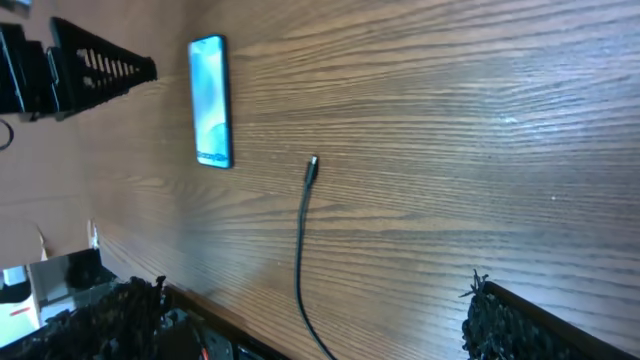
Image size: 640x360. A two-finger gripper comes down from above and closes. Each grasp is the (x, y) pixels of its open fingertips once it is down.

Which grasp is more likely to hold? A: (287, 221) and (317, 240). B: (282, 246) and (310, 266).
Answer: A

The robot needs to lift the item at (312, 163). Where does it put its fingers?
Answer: [[294, 207], [313, 219]]

